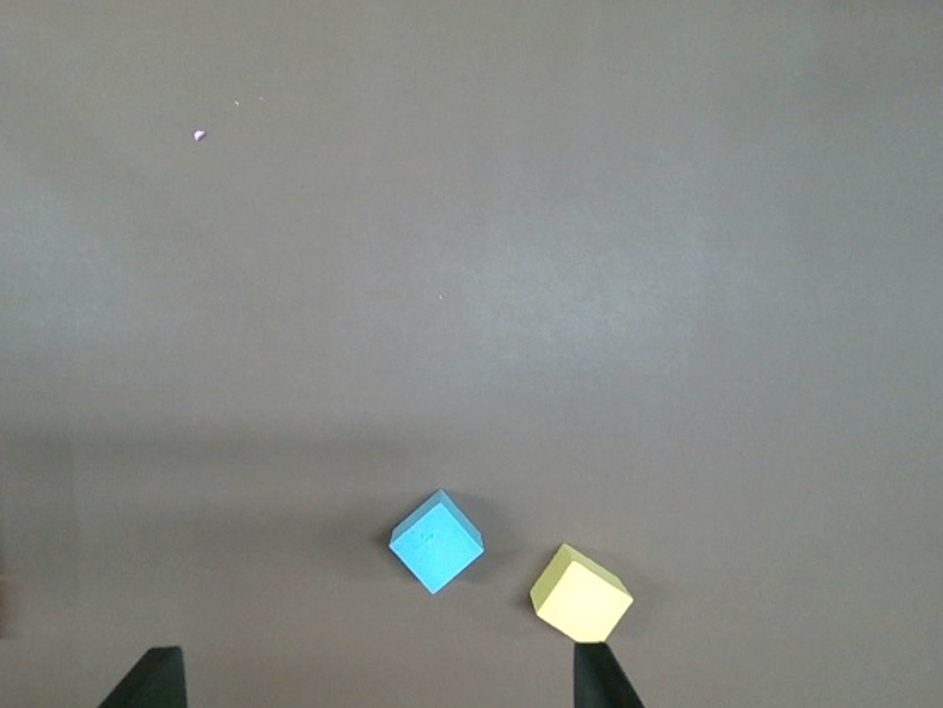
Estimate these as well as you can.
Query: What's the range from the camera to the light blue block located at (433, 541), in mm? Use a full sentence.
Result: From the lens, the light blue block located at (433, 541) is about 580 millimetres away.
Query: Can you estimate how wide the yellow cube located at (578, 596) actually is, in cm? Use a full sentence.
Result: Side to side, the width of the yellow cube located at (578, 596) is about 7.5 centimetres.
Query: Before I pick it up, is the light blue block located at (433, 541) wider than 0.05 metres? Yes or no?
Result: yes
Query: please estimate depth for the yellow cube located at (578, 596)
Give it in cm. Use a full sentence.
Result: The yellow cube located at (578, 596) appears at a camera distance of 57.6 centimetres.
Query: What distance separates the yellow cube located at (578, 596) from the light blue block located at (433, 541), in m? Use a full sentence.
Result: The 3D distance between the yellow cube located at (578, 596) and the light blue block located at (433, 541) comes to 0.135 metres.
